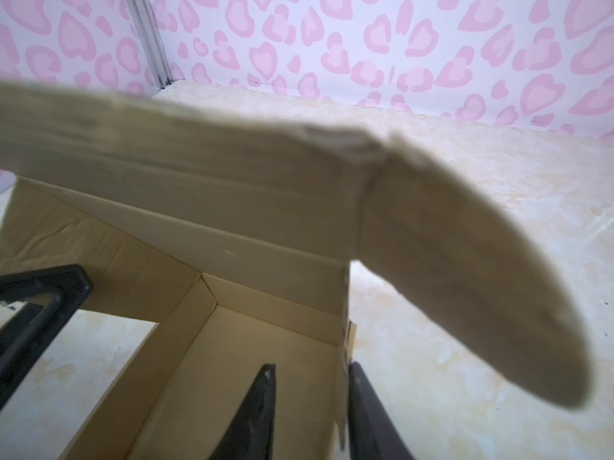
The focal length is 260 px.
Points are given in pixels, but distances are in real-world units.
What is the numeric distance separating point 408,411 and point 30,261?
0.892ft

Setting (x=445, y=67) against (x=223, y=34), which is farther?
(x=223, y=34)

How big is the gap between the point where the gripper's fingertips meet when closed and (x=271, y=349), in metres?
0.162

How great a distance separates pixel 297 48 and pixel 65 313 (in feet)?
2.112

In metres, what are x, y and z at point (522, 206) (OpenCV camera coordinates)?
(0.332, -0.034, 0.394)

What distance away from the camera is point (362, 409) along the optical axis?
0.070 meters

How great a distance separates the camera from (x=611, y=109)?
51.9 centimetres

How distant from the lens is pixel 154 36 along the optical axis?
0.647 metres

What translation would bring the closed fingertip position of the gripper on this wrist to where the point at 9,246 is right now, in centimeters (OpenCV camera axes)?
(-13.4, -4.4, 2.0)

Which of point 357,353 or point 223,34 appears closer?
point 357,353

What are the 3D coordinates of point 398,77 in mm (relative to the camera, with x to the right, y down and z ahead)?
(207, -320, 581)

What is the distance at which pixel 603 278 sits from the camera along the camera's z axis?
0.312 meters

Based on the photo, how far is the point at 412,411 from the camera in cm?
22.0

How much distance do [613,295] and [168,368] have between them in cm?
48.3

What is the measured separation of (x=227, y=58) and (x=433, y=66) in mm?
485

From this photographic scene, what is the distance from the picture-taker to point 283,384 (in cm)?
22.6

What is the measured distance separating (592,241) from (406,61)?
44.6 centimetres

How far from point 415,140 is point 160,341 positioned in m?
0.514

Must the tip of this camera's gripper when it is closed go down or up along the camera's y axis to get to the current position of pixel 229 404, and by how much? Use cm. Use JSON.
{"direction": "down", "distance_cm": 8.6}

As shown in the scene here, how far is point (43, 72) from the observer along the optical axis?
1.567ft

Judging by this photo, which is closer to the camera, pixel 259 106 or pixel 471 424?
pixel 471 424

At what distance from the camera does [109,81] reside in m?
0.595

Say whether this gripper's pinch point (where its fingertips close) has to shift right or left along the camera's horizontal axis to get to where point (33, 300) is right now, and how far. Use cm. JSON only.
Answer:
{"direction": "left", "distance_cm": 13.4}

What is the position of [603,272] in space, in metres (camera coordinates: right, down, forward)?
(0.369, 0.049, 0.317)

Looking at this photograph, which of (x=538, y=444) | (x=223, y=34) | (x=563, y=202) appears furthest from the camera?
(x=223, y=34)

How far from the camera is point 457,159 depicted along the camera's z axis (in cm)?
47.0

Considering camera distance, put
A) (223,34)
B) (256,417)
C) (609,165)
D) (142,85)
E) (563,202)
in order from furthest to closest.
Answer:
(142,85), (223,34), (609,165), (563,202), (256,417)
